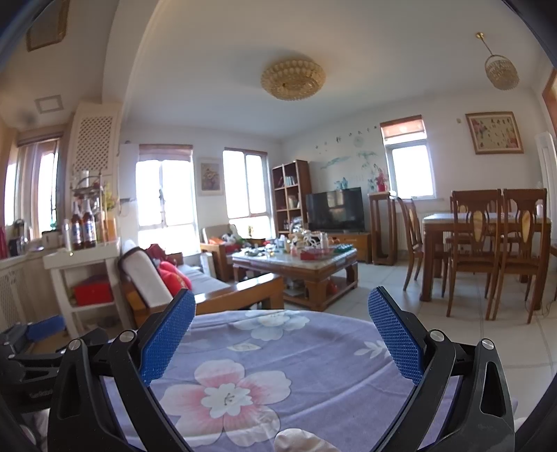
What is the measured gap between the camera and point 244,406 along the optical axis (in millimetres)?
183

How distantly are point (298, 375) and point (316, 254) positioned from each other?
1853 millimetres

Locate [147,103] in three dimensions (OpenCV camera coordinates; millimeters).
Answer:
(-1868, -1840, 2199)

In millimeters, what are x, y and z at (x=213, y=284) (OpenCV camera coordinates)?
(-584, 456, 1822)

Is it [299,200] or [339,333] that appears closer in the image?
[339,333]

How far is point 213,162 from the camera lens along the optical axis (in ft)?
12.475

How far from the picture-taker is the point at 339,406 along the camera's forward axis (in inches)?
6.60

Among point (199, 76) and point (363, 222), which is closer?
point (199, 76)

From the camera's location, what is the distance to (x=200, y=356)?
0.289 metres

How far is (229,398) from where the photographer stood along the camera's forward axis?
7.74 inches

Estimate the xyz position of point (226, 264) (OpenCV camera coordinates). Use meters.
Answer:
(-0.755, 0.444, 3.008)

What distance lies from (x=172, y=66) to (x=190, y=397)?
273.2 cm

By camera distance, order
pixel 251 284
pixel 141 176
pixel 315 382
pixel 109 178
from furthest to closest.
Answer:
1. pixel 141 176
2. pixel 109 178
3. pixel 251 284
4. pixel 315 382

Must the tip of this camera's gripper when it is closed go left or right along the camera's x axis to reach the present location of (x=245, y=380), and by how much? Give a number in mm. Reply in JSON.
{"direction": "left", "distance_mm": 46}

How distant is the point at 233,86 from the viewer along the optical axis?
2.376 metres

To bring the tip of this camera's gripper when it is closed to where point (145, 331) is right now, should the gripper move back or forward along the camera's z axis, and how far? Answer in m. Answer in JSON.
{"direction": "back", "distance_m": 0.063}

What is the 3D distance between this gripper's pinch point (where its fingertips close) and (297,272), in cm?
184.4

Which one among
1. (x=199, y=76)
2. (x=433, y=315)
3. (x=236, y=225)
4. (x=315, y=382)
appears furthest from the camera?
(x=236, y=225)

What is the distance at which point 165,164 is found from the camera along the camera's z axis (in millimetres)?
3187

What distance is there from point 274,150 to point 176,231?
2.932 metres

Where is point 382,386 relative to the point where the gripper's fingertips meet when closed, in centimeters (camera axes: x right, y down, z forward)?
(11.6, 13.9, 5.0)

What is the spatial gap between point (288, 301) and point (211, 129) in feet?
11.393

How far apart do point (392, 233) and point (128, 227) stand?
13.230 feet

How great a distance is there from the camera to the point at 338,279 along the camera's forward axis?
2352 mm

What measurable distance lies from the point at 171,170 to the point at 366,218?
3.421m

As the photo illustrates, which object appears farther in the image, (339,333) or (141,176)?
(141,176)

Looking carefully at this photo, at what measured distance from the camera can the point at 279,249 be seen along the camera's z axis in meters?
2.677
